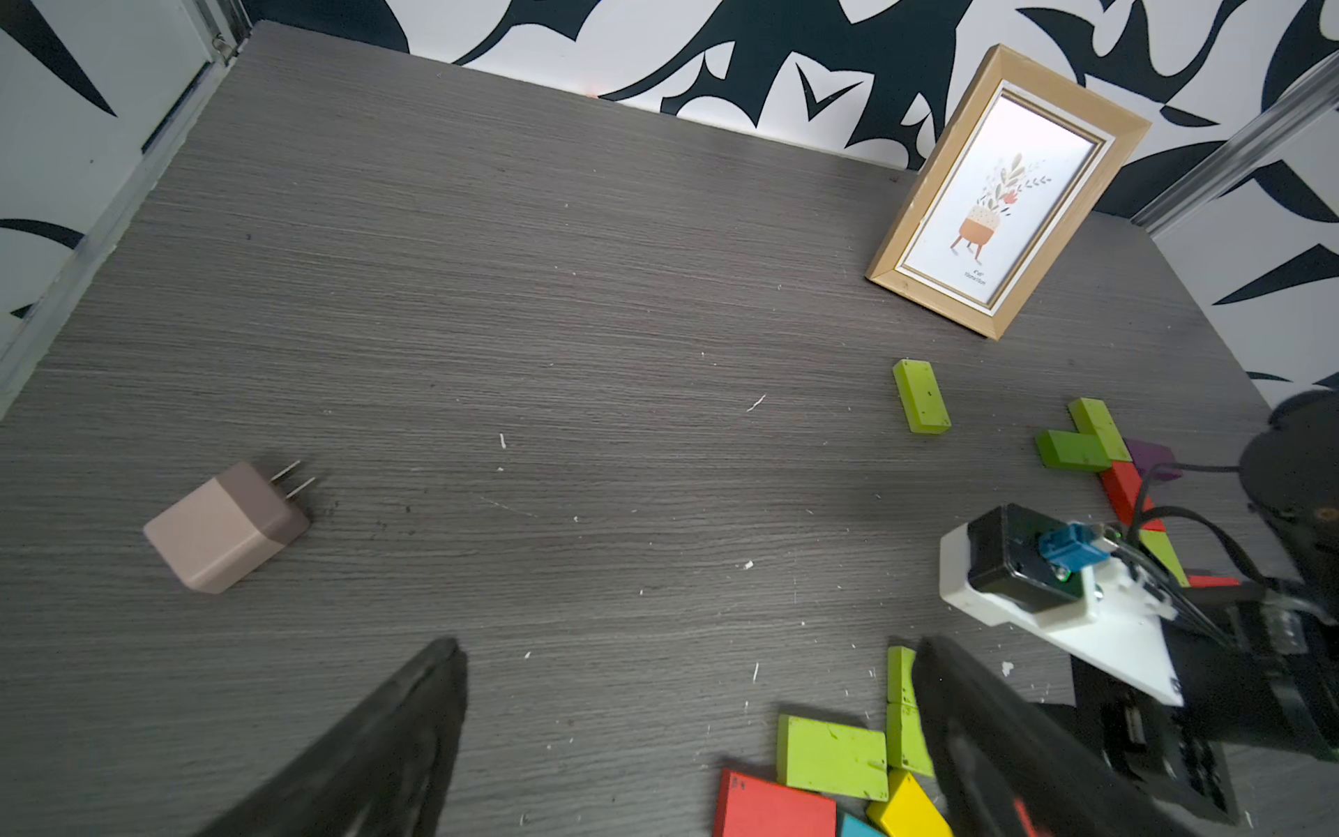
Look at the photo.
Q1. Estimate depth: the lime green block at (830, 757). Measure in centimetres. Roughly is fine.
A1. Roughly 25 centimetres

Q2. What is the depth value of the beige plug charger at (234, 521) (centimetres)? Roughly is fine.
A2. Roughly 22 centimetres

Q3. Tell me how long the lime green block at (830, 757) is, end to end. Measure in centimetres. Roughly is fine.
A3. Roughly 6 centimetres

